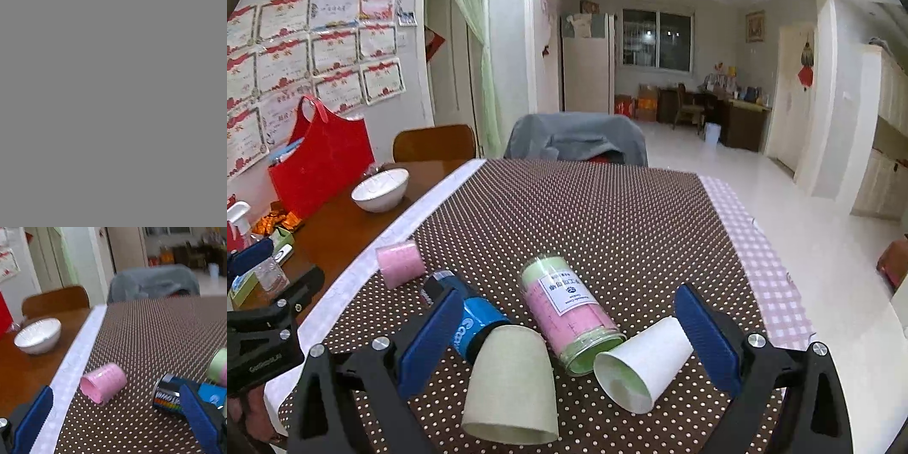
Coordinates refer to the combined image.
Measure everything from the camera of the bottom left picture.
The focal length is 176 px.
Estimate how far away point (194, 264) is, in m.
3.928
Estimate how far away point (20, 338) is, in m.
0.540
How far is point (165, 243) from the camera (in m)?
4.256
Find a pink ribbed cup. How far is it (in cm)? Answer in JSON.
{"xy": [103, 386], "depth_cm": 29.5}
